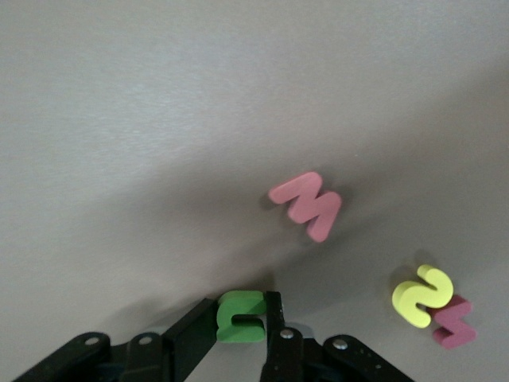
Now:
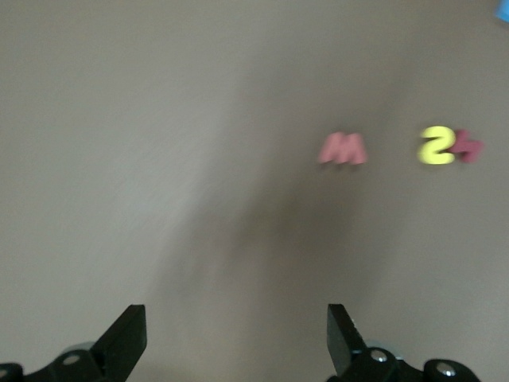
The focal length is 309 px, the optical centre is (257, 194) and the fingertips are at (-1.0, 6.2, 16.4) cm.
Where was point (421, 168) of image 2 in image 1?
[383, 307]
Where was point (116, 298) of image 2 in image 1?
out of view
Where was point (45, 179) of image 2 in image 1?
out of view
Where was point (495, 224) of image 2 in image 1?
out of view
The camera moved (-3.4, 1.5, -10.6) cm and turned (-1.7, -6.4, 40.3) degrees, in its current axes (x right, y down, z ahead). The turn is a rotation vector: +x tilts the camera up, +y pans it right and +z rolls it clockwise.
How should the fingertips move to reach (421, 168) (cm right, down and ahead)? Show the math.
Match in image 1: (383, 307)
Lens distortion: small
Corrected for the turn = (383, 307) rotated by (1.7, 6.4, -40.3) degrees = (466, 178)
Disparity in x = 466 - 421 = 45 px
Pixels from centre = 466 - 257 = 209 px
Depth = (focal length × move right - pixels from centre × move ahead) / disparity = (309 × (-3.4) - 209 × (-10.6)) / 45 = (-1050.6 - (-2215.4)) / 45 = 1164.8 / 45 = 25.9 cm
Right of the camera = (x - centre x) × depth / focal length = (421 - 257) × 25.9 / 309 = 13.7 cm
Down from the camera = (y - centre y) × depth / focal length = (168 - 194) × 25.9 / 309 = -2.2 cm
From the fingertips = (right, down, depth) - fingertips = (13.7, -2.2, 25.9) - (-1.0, 6.2, 16.4) = (14.7, -8.4, 9.5) cm
Between the fingers? no
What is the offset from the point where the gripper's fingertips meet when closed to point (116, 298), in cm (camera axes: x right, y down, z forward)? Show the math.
Match in image 1: out of view, so can't triangulate
Estimated depth ≈ 24.7 cm
Right of the camera = (x - centre x) × depth / focal length = (116 - 257) × 24.7 / 309 = -11.3 cm
Down from the camera = (y - centre y) × depth / focal length = (298 - 194) × 24.7 / 309 = 8.3 cm
From the fingertips = (right, down, depth) - fingertips = (-11.3, 8.3, 24.7) - (-1.0, 6.2, 16.4) = (-10.3, 2.1, 8.3) cm
Between the fingers? no
